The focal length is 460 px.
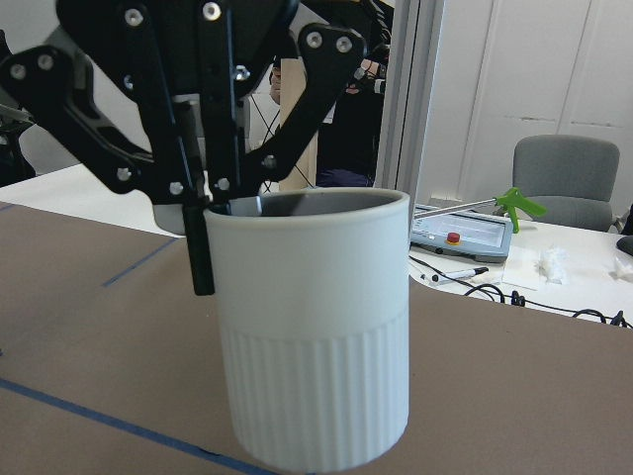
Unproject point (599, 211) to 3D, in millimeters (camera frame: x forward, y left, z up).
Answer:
(1834, -1133, 99)

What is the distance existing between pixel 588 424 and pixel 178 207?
0.507 meters

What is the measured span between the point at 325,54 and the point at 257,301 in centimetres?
9.1

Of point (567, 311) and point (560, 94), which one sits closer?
point (567, 311)

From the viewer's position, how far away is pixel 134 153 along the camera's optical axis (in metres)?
0.179

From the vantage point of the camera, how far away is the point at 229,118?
0.170 meters

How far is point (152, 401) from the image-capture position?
486 millimetres

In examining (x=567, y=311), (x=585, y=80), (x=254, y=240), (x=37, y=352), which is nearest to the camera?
(x=254, y=240)

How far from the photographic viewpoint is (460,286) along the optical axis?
3.032 ft

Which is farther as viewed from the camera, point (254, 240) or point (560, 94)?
point (560, 94)

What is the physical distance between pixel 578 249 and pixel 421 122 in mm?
754

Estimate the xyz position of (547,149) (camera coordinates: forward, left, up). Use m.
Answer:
(1.815, -0.912, 0.341)

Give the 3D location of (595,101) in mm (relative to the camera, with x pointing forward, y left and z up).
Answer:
(2187, -1334, 645)

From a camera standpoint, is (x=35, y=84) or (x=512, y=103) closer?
(x=35, y=84)

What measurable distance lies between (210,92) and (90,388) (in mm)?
450

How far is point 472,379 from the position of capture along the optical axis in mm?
542

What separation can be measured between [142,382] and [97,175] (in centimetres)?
40.0

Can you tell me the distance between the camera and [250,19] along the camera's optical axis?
0.163 metres

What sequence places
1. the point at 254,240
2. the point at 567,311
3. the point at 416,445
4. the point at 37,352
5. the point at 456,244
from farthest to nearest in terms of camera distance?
the point at 456,244 → the point at 567,311 → the point at 37,352 → the point at 416,445 → the point at 254,240

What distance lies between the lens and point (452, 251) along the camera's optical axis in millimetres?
1055

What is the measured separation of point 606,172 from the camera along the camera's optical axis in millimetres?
1842

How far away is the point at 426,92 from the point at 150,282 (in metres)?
0.487

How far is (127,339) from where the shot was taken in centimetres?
57.8
